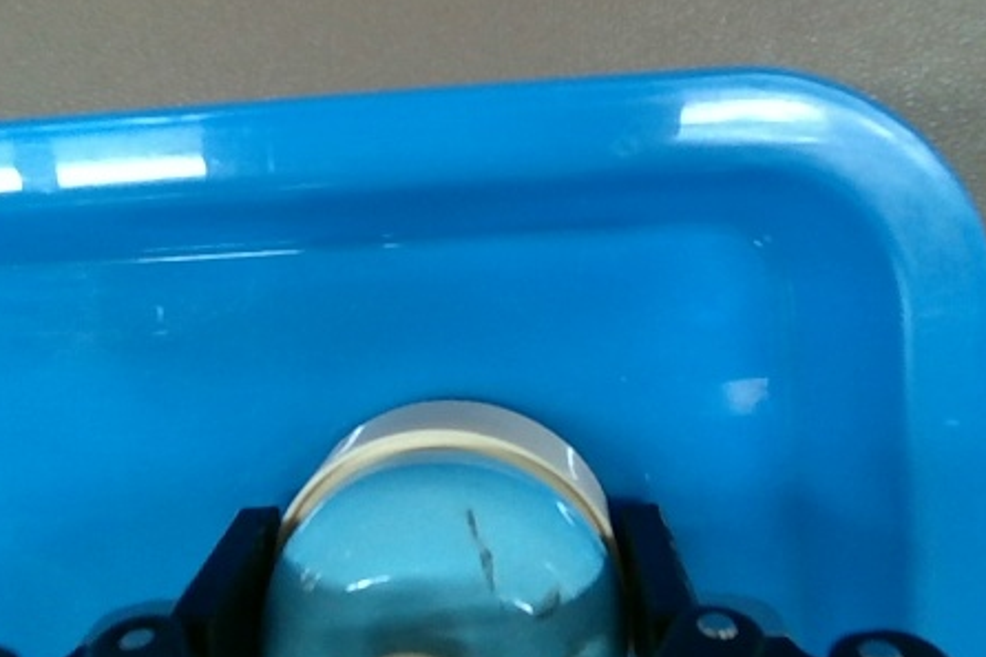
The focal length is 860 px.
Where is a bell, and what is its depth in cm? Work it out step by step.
Pixel: (447, 582)
Opposite edges: (270, 578), (620, 578)
Span in the image = 620 - 270 = 350 px
Physical span ~ 5.3 cm
Distance = focal length * physical span / span in the image = 860 * 5.3 / 350 = 13.0 cm
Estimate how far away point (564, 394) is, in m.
0.155
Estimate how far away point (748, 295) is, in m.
0.151
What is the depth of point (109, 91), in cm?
16.1
